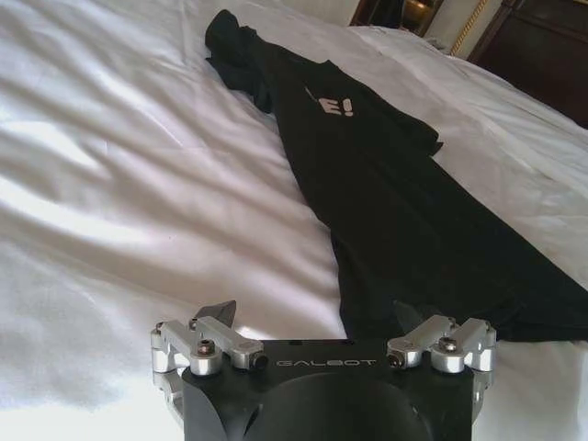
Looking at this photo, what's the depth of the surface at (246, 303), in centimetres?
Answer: 23
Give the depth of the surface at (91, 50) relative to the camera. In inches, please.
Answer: 16
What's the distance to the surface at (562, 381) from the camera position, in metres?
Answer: 0.30
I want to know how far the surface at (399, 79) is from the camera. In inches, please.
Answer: 43
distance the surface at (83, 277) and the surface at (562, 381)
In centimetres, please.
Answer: 37
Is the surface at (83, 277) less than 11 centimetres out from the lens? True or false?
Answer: False.
